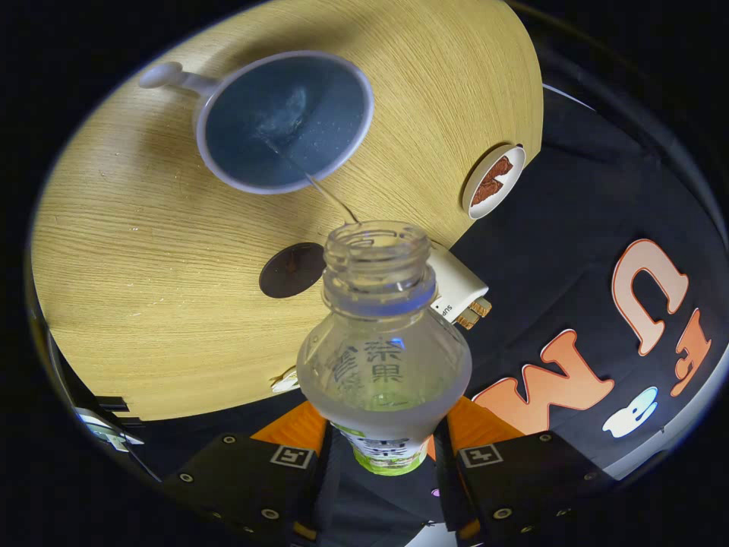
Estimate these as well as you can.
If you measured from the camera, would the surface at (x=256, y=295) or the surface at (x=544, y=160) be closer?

The surface at (x=256, y=295).

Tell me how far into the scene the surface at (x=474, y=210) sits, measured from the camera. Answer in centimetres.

About 45.7 centimeters.

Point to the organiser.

The camera can't see the organiser from here.

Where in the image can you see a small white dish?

(x=493, y=181)

